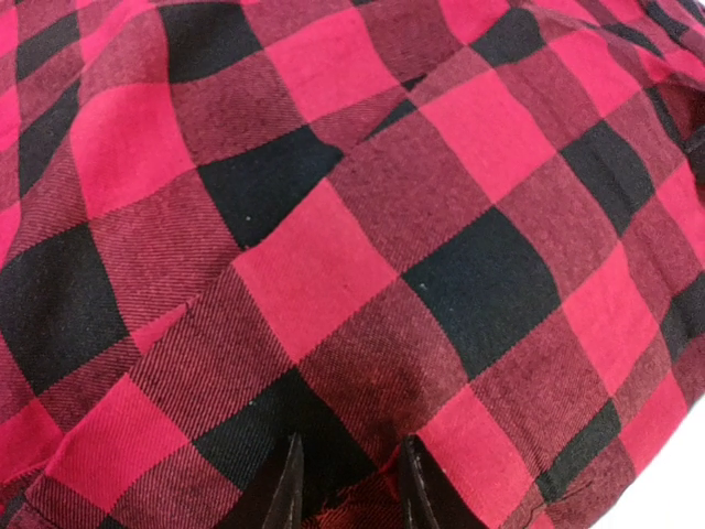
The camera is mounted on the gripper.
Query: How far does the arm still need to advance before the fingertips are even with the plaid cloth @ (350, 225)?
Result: 37 millimeters
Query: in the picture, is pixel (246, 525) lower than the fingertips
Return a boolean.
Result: true
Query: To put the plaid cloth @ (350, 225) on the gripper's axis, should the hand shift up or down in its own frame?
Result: up
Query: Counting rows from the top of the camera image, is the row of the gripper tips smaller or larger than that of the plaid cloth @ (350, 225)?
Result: larger
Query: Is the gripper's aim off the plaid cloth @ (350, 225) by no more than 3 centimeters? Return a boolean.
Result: false
